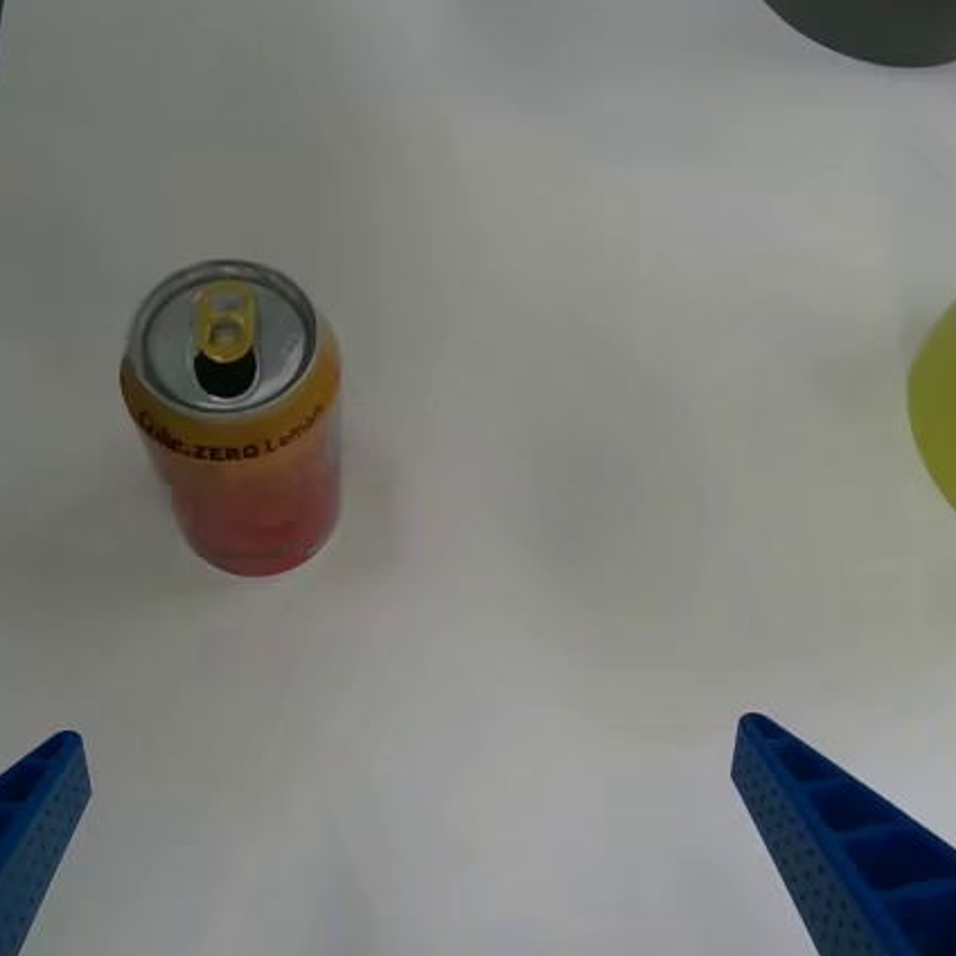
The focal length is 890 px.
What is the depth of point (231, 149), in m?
0.442
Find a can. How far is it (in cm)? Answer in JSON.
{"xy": [237, 391], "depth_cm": 24.9}
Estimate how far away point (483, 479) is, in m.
0.382
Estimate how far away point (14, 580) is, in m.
0.339
